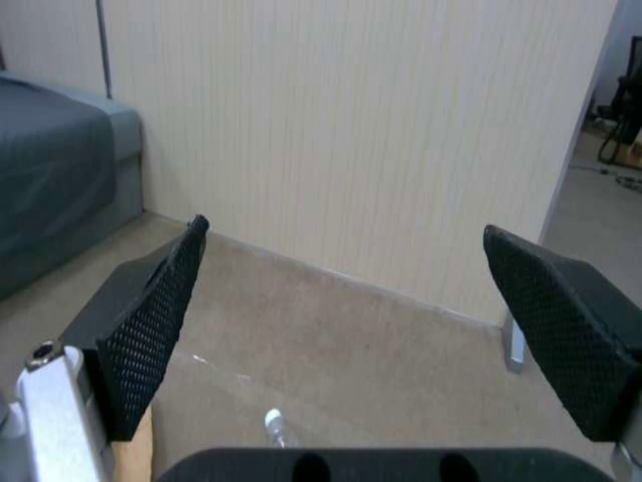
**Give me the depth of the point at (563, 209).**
72.7 in

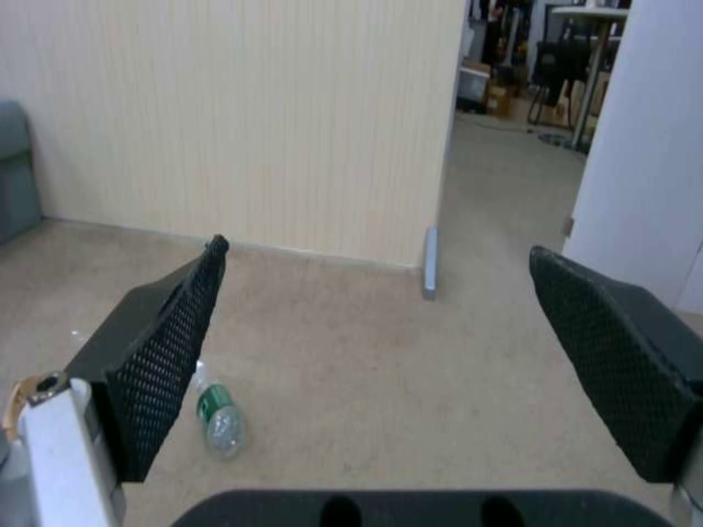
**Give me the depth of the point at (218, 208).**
43.6 in

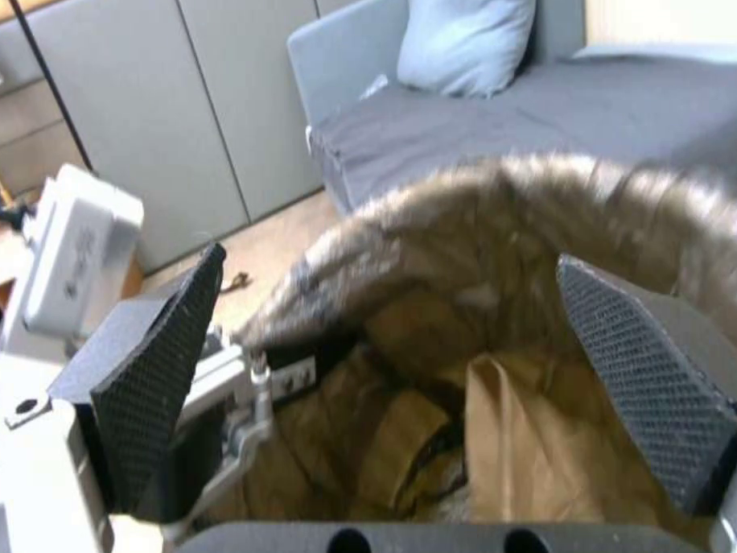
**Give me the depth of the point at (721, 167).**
23.8 in

